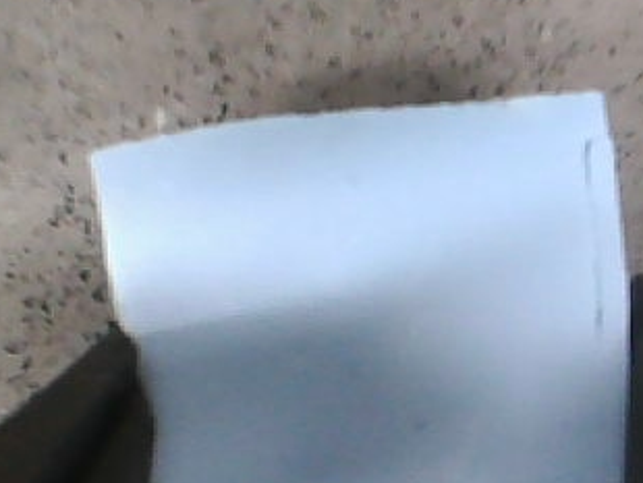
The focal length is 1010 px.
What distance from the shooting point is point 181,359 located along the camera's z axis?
0.112 metres

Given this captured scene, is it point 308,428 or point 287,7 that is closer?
point 308,428

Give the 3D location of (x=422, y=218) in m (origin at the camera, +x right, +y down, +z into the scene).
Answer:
(0.011, -0.002, 0.110)

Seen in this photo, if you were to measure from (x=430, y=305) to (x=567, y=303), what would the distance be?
15 millimetres

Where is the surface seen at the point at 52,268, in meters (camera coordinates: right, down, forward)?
(-0.050, 0.005, 0.197)

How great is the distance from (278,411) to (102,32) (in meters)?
0.111

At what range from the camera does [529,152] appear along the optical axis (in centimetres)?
11.0

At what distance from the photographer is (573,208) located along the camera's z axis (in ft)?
0.362

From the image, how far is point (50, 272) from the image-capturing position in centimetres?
19.7

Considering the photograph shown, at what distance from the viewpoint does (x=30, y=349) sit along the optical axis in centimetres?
19.7

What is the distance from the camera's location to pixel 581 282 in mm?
111

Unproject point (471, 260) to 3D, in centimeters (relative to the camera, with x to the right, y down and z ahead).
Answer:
(1.6, 0.2, 11.1)

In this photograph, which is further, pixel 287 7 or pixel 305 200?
pixel 287 7

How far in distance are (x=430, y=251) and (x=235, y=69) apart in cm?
9.9

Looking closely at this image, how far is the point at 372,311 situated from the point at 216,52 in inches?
4.00

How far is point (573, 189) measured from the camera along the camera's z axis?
0.361ft

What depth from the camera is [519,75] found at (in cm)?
19.8

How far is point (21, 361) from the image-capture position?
0.197 meters

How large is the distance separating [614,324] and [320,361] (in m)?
0.033

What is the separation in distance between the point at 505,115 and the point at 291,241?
0.089 ft
